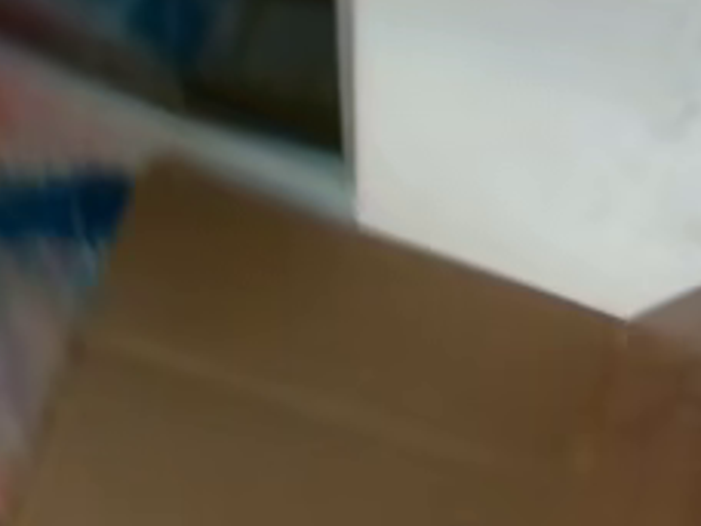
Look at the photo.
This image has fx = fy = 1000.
the point at <542, 201> range from camera: 0.861 m
sensor-to-point at <32, 447> distance: 1.164 m
the point at <579, 401> depth value: 1.186 m
